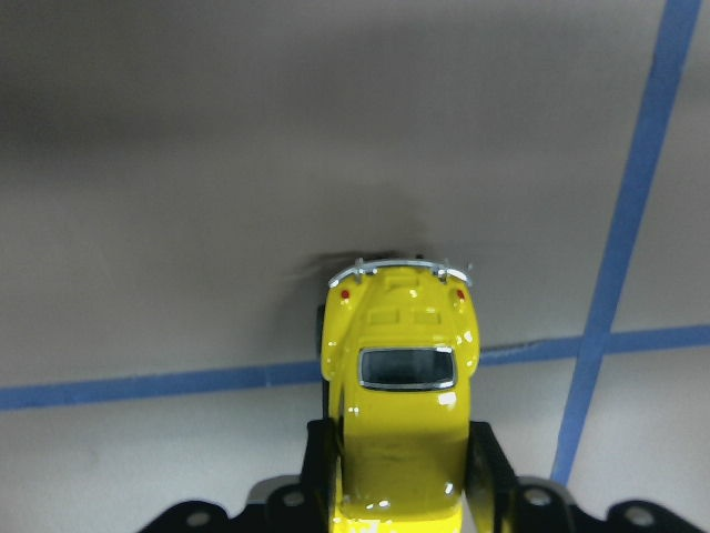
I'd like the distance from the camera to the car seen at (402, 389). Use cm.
Roughly 14.2 centimetres.
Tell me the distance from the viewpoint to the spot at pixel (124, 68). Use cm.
13.5 centimetres, roughly.
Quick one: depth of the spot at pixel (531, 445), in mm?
229 millimetres from the camera.
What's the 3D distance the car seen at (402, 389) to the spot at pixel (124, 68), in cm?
It comes to 11.3 centimetres.
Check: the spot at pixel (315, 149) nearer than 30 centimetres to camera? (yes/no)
yes
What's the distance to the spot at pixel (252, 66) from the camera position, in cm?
Estimated at 13.8 centimetres.
